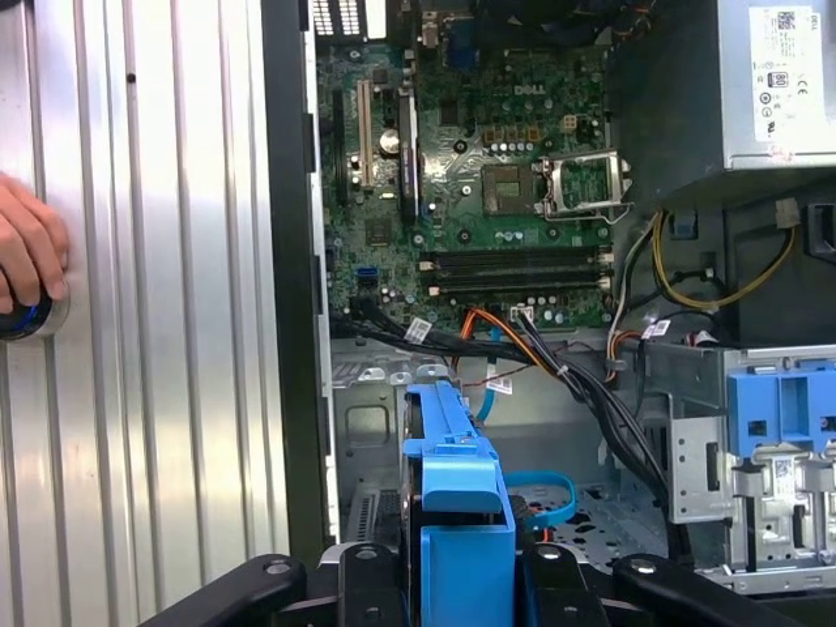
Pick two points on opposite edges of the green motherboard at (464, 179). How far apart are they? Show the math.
True size ~ 20.5 cm
Edge pixels: (463, 62), (466, 306)
Size in pixels = sqrt((466 - 463)**2 + (306 - 62)**2) = 244 px
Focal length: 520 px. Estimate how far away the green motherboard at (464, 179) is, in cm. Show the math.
Depth = focal length * true size / size in pixels = 520 * 20.5 / 244 = 43.7 cm
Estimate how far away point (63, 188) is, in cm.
43.6
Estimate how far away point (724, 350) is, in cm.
30.1
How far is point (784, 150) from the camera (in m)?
0.299
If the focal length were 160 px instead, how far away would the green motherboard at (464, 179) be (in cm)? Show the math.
Depth = focal length * true size / size in pixels = 160 * 20.5 / 244 = 13.4 cm
